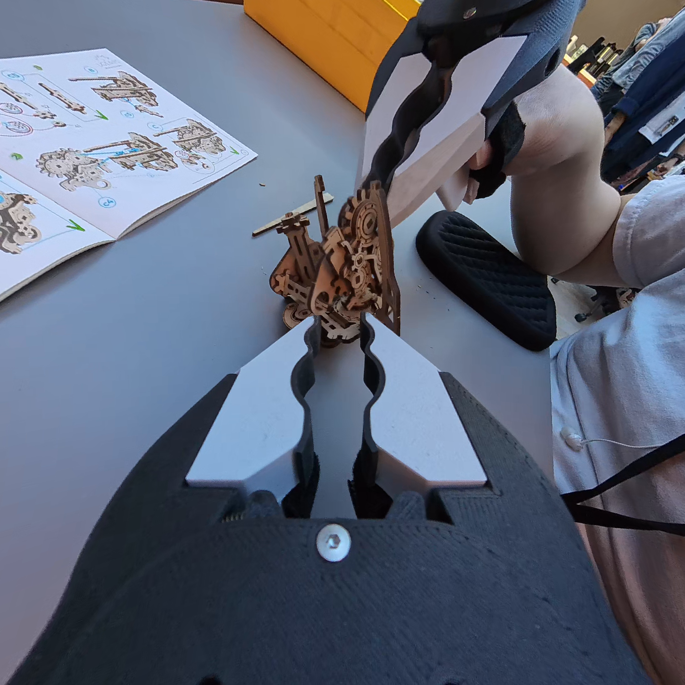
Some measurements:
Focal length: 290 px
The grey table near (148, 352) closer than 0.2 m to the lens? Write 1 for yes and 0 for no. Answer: 1
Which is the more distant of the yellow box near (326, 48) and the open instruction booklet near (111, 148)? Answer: yellow box
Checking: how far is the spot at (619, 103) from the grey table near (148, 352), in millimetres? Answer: 2446
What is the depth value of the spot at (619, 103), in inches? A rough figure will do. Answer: 60
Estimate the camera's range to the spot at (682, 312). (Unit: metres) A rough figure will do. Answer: 0.24
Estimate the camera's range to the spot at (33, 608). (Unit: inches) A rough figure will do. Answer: 4
